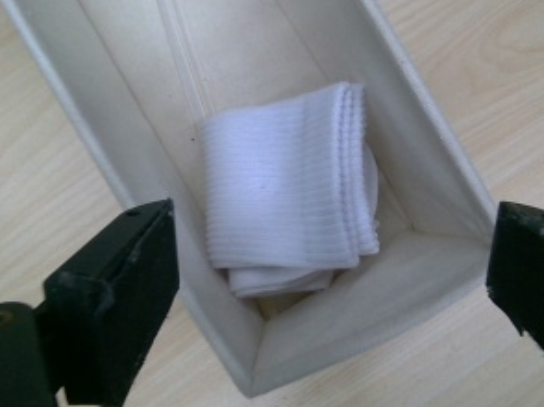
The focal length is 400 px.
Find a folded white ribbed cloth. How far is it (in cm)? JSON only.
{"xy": [289, 187], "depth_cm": 16.6}
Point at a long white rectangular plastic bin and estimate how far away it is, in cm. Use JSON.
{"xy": [437, 172], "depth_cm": 14.9}
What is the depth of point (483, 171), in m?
0.233
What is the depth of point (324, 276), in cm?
19.4
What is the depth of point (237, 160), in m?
0.176
